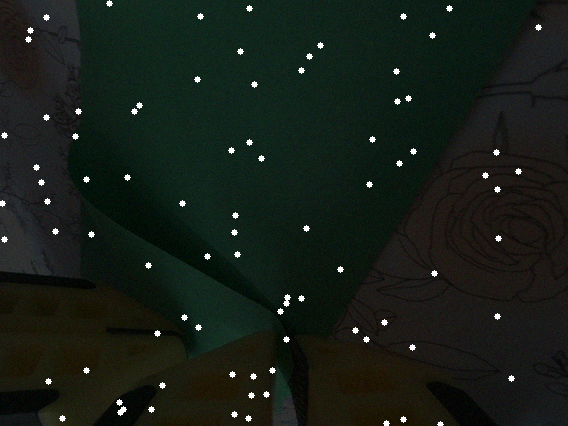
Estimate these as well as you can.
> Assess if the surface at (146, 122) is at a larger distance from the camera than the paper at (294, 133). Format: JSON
{"estimate": true}
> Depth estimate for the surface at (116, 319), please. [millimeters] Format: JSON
{"estimate_mm": 104}
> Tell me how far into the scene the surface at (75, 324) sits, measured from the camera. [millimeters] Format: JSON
{"estimate_mm": 98}
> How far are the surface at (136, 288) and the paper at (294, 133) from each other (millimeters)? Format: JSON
{"estimate_mm": 81}
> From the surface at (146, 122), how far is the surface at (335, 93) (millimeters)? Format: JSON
{"estimate_mm": 53}
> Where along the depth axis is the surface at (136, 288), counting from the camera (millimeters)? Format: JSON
{"estimate_mm": 116}
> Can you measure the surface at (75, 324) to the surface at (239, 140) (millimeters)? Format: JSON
{"estimate_mm": 73}
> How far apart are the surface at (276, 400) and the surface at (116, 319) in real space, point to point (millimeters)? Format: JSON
{"estimate_mm": 54}
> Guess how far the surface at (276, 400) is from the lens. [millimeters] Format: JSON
{"estimate_mm": 101}
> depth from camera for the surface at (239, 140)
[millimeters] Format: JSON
{"estimate_mm": 76}
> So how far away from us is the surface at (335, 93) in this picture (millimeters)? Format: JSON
{"estimate_mm": 61}
